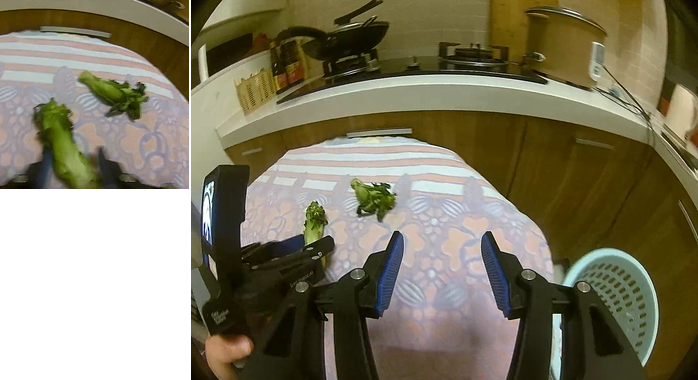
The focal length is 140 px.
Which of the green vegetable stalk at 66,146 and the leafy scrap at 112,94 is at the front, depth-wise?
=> the green vegetable stalk
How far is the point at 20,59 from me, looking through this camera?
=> 0.190 m
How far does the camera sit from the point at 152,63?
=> 0.378 m
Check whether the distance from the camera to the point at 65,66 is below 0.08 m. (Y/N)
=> N
